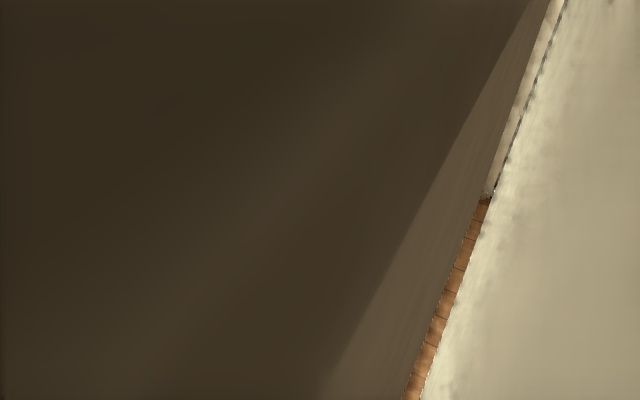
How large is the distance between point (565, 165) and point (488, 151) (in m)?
1.573

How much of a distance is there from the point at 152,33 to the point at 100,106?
1.6cm

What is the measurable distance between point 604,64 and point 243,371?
0.965 ft

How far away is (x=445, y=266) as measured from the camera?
5.684 ft

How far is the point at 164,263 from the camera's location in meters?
0.094

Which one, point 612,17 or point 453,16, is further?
point 612,17

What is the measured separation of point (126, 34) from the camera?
66mm

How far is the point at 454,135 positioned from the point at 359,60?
0.375 m

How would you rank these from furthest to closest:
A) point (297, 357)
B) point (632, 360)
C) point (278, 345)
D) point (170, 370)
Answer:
point (297, 357), point (278, 345), point (170, 370), point (632, 360)

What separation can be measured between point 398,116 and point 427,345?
9.310 feet

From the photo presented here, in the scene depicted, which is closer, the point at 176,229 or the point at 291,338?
the point at 176,229

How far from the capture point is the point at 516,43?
983mm

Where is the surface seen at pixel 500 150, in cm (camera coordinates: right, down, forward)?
(152.8, -41.9, 342.4)

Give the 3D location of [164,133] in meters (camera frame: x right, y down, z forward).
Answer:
(-0.031, -0.013, 0.081)

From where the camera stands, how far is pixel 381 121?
208 millimetres

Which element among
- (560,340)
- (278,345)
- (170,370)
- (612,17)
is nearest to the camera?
(170,370)

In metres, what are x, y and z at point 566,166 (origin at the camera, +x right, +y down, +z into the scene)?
(0.165, -0.022, 0.271)

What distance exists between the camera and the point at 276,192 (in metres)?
0.132

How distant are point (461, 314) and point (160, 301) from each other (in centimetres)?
104.7

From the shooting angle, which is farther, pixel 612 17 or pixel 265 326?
pixel 612 17

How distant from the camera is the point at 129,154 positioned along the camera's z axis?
75mm

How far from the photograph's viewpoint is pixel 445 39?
0.277 metres

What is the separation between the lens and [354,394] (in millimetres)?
472
